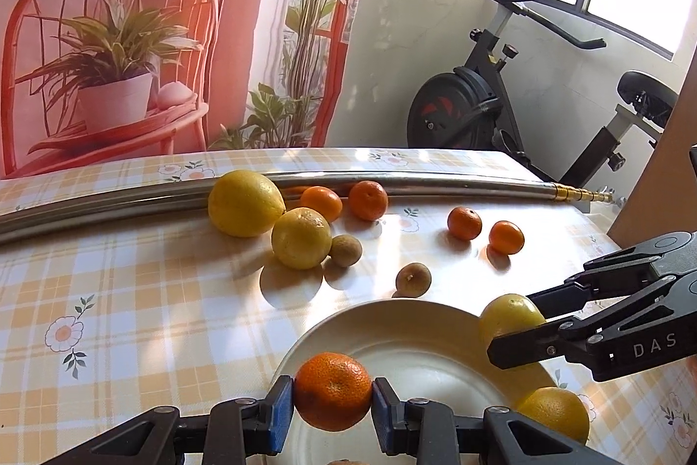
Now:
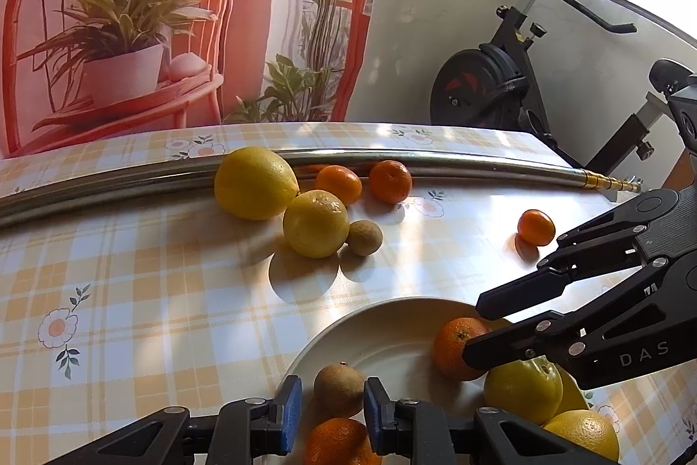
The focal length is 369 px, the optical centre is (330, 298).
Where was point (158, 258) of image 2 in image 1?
[158, 271]
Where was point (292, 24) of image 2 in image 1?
[274, 54]
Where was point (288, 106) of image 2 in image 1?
[270, 133]
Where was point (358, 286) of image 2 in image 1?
[341, 293]
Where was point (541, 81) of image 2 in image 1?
[514, 101]
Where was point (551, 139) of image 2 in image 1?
[524, 157]
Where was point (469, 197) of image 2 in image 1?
[442, 212]
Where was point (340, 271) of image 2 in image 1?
[324, 281]
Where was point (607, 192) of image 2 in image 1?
[578, 203]
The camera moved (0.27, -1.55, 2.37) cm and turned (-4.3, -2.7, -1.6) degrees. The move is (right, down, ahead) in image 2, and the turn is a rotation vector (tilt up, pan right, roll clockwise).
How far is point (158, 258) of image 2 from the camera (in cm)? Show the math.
Match in image 1: (158, 271)
Lens distortion: too large to triangulate
Depth by eye ≈ 24.0 cm
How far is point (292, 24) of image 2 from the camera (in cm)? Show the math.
Match in image 1: (274, 54)
Lens distortion: too large to triangulate
Depth by eye ≈ 63.5 cm
